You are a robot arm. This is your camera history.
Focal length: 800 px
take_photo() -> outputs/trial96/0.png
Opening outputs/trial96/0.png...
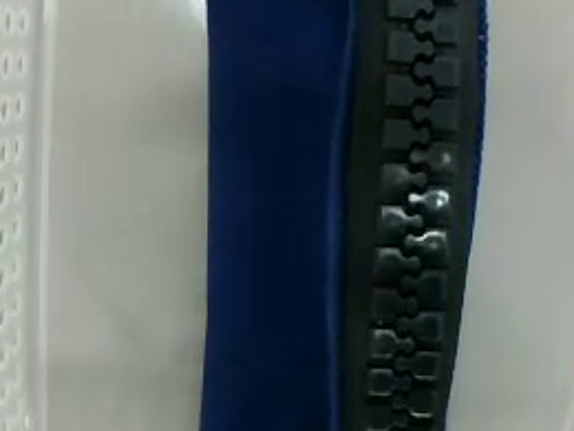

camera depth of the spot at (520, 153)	245 mm
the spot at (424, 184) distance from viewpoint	149 mm
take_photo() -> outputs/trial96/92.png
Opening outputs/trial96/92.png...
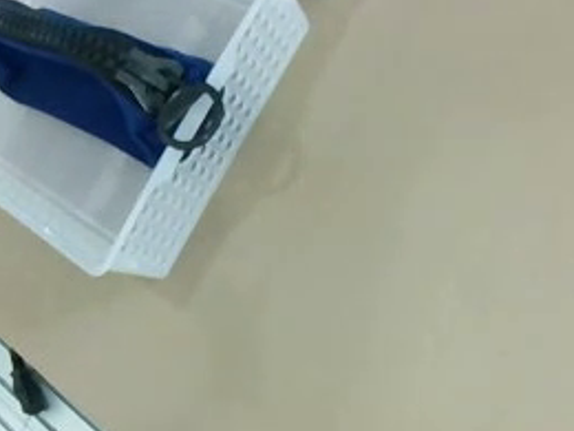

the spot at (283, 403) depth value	458 mm
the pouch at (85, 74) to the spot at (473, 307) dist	283 mm
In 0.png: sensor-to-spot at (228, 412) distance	228 mm
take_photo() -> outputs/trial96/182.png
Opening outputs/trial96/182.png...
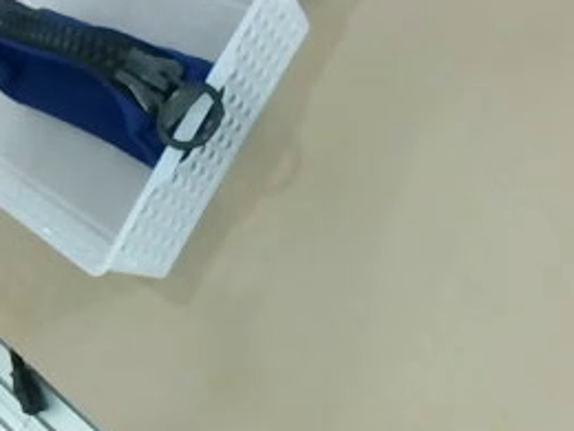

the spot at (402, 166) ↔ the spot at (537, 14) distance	124 mm
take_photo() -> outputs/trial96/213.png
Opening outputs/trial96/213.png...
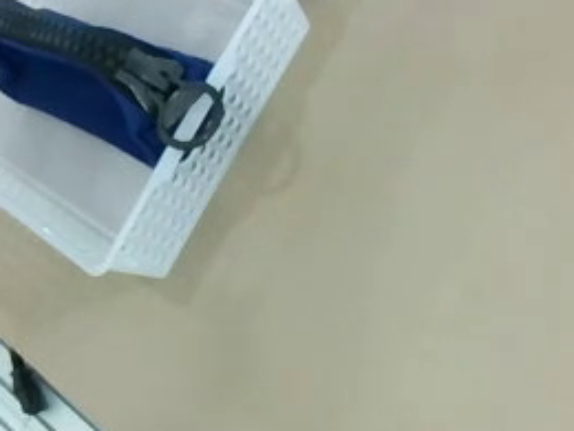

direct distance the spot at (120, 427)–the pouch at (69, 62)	232 mm
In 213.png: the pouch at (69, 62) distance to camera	474 mm
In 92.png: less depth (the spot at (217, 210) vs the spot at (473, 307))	the spot at (473, 307)
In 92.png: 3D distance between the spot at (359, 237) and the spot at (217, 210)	98 mm
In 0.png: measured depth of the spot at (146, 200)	242 mm
